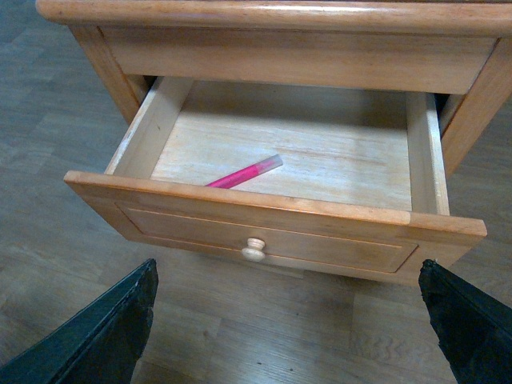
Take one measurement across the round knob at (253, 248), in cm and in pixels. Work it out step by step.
Real span: about 2.2 cm
Edges: (253, 238), (253, 261)
Span in the image = 261 - 238 = 23 px
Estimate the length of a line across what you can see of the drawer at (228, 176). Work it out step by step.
Real span: about 35.0 cm
Edges: (106, 169), (445, 190)
Span in the image = sqrt((445 - 106)^2 + (190 - 169)^2) = 340 px
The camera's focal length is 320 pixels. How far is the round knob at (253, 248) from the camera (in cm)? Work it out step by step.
Depth = focal length * real span / span in the image = 320 * 2.2 / 23 = 30.6 cm
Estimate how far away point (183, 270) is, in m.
0.673
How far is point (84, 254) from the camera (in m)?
0.723
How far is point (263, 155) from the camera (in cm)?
43.4
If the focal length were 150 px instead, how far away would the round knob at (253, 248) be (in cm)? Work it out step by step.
Depth = focal length * real span / span in the image = 150 * 2.2 / 23 = 14.3 cm
